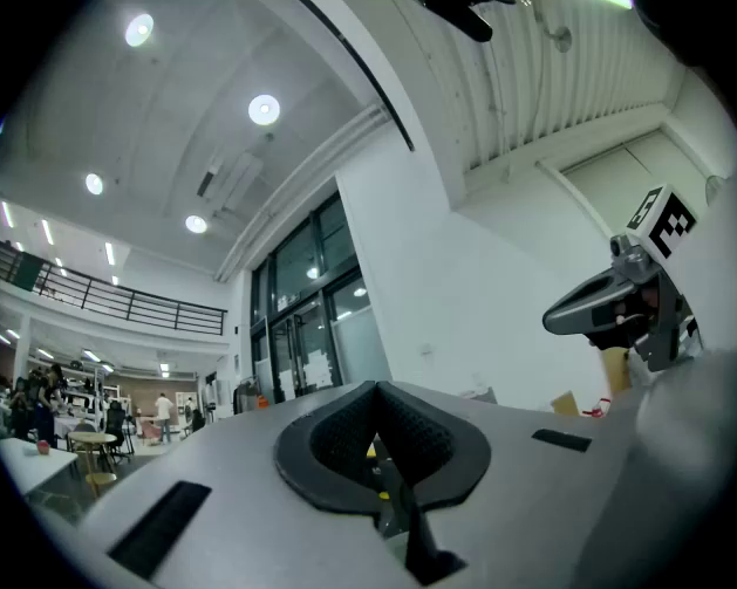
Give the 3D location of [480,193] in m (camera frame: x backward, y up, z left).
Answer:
(-1.456, 1.009, -1.117)

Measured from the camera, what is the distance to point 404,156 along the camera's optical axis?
2109mm

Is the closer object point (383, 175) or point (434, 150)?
point (434, 150)

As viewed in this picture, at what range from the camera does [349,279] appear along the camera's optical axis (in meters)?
2.563

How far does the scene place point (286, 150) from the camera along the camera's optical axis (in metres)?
2.893

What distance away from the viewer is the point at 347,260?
8.147 feet

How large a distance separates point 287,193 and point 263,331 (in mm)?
3035

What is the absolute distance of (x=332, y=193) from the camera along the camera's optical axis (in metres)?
3.334

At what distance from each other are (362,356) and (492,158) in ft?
8.884

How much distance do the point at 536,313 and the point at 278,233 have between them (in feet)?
15.186

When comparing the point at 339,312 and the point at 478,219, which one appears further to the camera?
the point at 339,312

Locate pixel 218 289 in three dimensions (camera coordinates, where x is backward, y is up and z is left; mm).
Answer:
(-4410, 141, 4470)

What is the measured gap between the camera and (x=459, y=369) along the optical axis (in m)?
1.267

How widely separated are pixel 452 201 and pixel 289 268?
10.817 ft

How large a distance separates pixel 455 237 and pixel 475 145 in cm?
96.1

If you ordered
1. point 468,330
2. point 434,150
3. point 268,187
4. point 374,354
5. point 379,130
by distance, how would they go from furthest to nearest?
point 268,187 → point 379,130 → point 374,354 → point 468,330 → point 434,150

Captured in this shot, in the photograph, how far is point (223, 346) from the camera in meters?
3.851

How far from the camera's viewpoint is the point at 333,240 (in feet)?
10.166

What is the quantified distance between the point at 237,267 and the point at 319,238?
10.106 ft

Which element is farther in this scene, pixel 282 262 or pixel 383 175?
pixel 282 262

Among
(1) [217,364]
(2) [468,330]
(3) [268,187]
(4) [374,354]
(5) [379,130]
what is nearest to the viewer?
(2) [468,330]

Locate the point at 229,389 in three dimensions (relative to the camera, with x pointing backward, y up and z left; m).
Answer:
(-3.519, -2.399, 3.532)

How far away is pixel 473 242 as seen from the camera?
1420 millimetres
